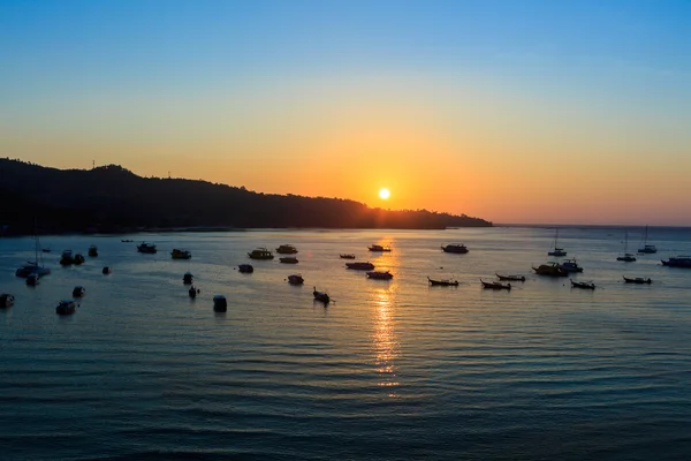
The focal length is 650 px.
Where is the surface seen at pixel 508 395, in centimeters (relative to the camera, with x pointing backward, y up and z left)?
(-2950, -752, -741)

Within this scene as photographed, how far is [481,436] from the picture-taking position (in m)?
24.9

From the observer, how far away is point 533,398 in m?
29.3

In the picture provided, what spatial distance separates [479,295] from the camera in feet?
230

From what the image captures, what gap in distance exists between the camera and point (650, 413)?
91.2ft

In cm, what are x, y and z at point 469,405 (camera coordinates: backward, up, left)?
(-2820, -759, -539)

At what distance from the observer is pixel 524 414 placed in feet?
89.1

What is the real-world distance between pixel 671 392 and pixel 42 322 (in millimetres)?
41549

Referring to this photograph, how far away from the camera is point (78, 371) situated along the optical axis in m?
32.8

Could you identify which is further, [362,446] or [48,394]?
[48,394]

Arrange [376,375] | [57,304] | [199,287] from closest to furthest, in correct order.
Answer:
[376,375] → [57,304] → [199,287]

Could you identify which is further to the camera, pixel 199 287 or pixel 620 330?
pixel 199 287

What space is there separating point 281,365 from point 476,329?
58.9 ft

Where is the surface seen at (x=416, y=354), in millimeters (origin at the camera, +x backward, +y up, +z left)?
(-38375, -7328, -4192)

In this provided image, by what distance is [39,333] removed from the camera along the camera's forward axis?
42969 mm

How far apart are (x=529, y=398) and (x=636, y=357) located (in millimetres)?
12685

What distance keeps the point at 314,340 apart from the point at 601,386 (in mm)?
17871

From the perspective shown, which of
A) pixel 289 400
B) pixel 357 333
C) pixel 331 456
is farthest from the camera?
pixel 357 333

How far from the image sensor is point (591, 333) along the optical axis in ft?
153

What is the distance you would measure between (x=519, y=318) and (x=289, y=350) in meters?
23.0

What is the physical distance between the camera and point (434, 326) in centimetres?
4831

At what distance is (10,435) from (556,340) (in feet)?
107

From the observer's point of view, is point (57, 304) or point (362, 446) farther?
point (57, 304)
